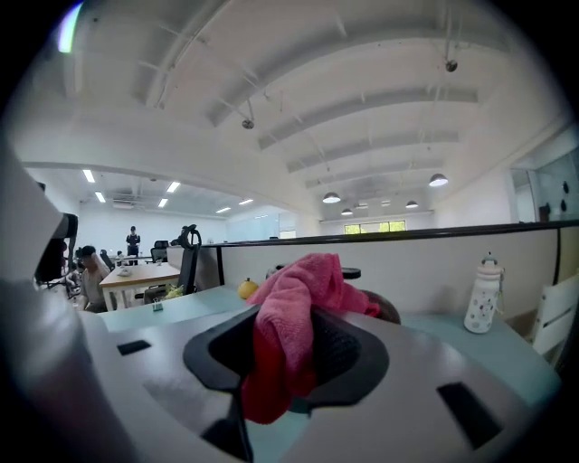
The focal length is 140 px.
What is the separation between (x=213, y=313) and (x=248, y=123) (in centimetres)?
244.2

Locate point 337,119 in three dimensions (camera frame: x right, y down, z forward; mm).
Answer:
(1136, -2708, 2506)

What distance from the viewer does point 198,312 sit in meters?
0.423

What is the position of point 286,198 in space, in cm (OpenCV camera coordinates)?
(-9.4, -126.6, 450.4)

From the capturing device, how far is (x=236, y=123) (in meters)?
2.325

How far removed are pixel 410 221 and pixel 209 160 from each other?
6.845 meters

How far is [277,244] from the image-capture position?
58.2 centimetres

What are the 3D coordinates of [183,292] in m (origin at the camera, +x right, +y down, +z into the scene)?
(-0.670, 0.359, 0.697)

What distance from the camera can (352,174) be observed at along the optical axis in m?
4.575

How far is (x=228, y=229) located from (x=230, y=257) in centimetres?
537.1

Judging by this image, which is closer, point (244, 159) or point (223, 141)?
point (223, 141)

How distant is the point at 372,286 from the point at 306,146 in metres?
4.228

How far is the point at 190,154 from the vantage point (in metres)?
1.970

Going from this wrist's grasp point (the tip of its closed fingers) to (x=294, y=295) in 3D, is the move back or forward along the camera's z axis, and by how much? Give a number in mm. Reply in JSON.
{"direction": "back", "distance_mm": 19}

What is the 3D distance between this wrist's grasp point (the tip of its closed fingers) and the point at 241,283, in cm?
70.2

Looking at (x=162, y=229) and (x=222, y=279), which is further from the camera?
(x=162, y=229)

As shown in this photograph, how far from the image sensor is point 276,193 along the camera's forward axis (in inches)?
160.55

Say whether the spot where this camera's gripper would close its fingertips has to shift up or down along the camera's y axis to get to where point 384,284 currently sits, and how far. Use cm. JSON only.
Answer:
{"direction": "down", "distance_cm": 9.6}

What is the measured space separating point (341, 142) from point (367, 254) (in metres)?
4.231

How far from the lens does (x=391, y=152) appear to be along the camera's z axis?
10.374 ft

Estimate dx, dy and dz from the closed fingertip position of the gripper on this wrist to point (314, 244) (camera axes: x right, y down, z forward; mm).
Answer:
(98, -21, 377)

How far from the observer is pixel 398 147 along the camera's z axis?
2894 mm

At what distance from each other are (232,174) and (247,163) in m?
0.586

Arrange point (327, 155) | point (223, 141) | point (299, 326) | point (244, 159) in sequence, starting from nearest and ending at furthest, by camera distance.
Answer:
point (299, 326) → point (223, 141) → point (244, 159) → point (327, 155)

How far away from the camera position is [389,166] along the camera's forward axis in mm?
3786

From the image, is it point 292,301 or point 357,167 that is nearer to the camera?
point 292,301

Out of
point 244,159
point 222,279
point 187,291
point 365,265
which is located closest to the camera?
point 365,265
